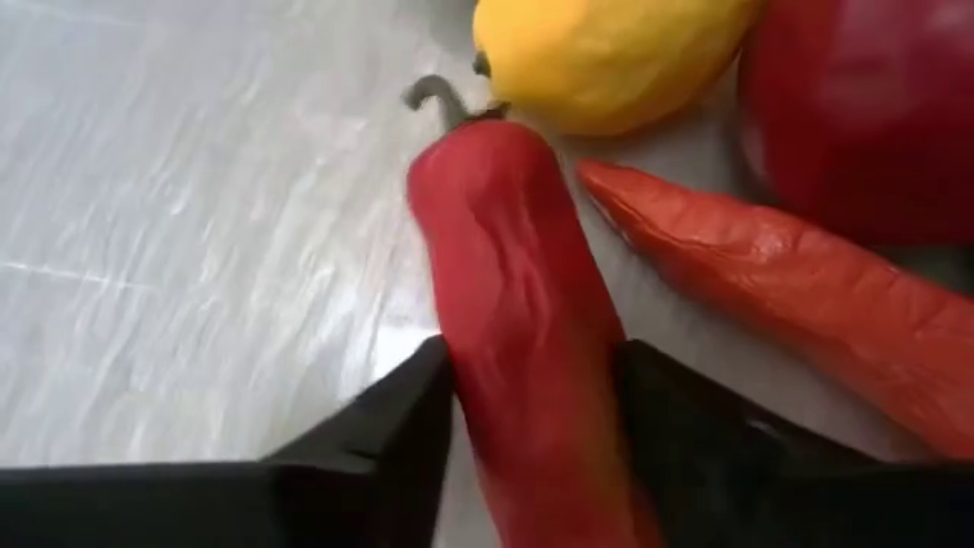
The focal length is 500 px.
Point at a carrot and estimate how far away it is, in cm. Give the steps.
Location: (874, 324)
Endpoints: (761, 332), (824, 232)
Apparent size = sqrt((824 - 761)^2 + (332 - 232)^2) = 118 px
True size: about 2.5 cm
Distance = focal length * true size / apparent size = 500 * 2.5 / 118 = 10.6 cm
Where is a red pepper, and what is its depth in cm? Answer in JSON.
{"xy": [528, 320], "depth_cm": 9.5}
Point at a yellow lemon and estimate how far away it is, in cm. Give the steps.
Location: (600, 63)
Endpoints: (487, 67), (725, 67)
Apparent size = 725 - 487 = 238 px
True size: about 5.1 cm
Distance = focal length * true size / apparent size = 500 * 5.1 / 238 = 10.7 cm
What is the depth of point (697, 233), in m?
0.112
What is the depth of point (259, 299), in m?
0.129
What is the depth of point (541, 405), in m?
0.093
